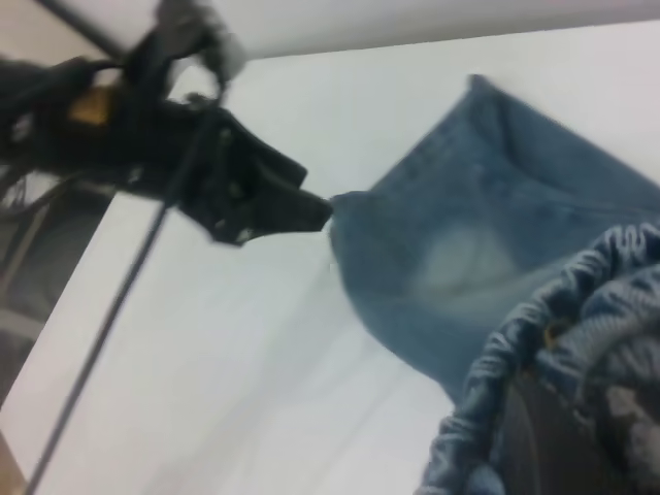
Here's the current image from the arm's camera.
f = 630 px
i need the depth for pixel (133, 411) Approx. 68.4 cm.
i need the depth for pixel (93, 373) Approx. 79.3 cm.
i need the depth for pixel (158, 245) Approx. 80.8 cm.
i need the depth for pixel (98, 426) Approx. 72.5 cm.
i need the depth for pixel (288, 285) Approx. 58.4 cm.
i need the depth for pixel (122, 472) Approx. 64.8 cm.
